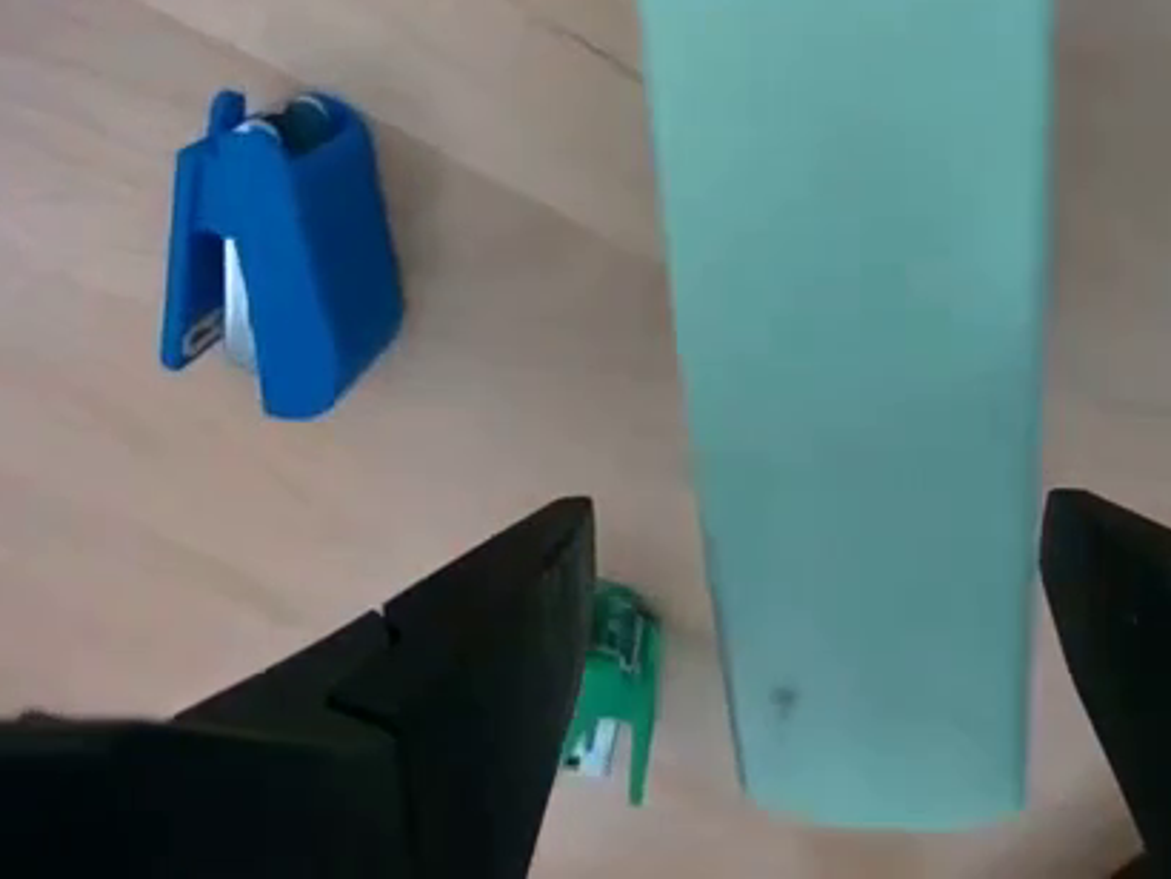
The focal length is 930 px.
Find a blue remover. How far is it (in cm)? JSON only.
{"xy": [281, 281], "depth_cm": 10.7}
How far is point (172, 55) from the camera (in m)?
0.112
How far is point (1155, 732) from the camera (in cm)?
8.2
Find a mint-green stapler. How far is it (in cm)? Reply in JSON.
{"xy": [843, 312], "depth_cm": 6.5}
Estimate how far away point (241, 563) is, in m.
0.164
